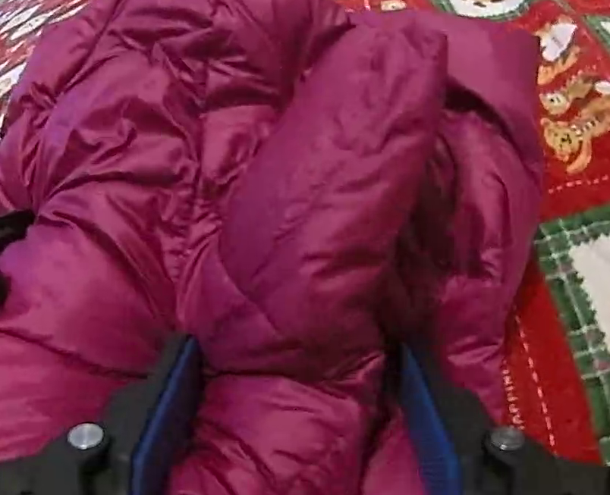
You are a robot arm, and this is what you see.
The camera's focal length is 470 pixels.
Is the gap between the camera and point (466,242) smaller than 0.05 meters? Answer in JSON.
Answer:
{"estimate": false}
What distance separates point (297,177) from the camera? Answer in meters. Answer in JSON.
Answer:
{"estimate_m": 0.102}
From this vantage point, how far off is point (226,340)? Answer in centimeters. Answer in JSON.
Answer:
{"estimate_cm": 10.8}
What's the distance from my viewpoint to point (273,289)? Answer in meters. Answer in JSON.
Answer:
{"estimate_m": 0.100}
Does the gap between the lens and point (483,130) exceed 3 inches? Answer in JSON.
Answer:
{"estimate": true}
